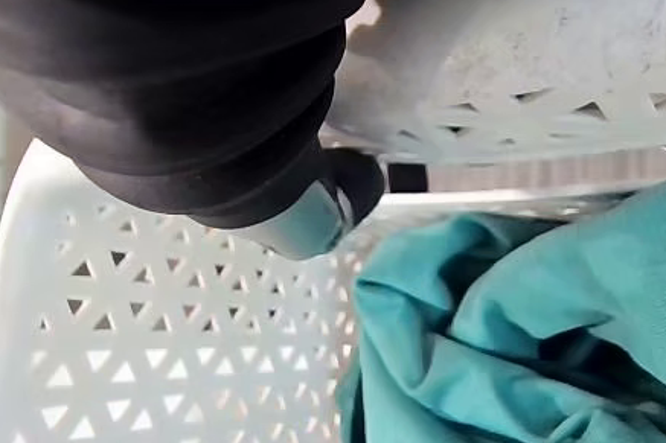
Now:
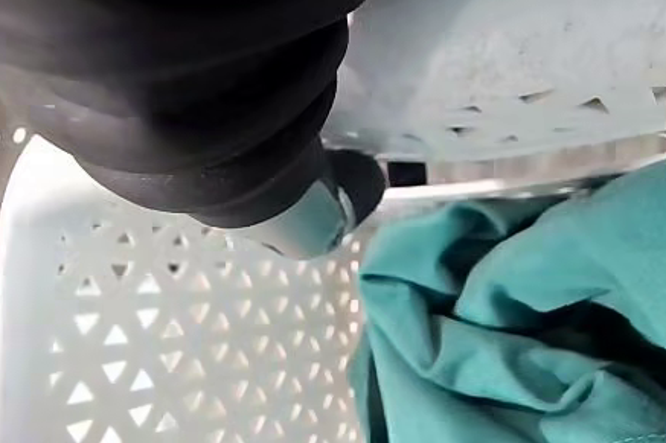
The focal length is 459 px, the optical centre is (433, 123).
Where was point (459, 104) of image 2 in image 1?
moved
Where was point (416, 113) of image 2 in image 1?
moved
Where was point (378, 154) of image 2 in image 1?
on the gripper
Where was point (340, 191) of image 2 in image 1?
on the gripper
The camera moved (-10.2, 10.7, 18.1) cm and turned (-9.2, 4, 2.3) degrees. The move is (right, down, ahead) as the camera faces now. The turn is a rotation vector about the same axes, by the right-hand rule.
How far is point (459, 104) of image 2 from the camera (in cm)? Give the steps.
In image 1: it moved, so can't triangulate
Estimated depth ≈ 8.6 cm
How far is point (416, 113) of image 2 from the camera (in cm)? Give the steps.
In image 1: it moved, so can't triangulate
Estimated depth ≈ 9.2 cm
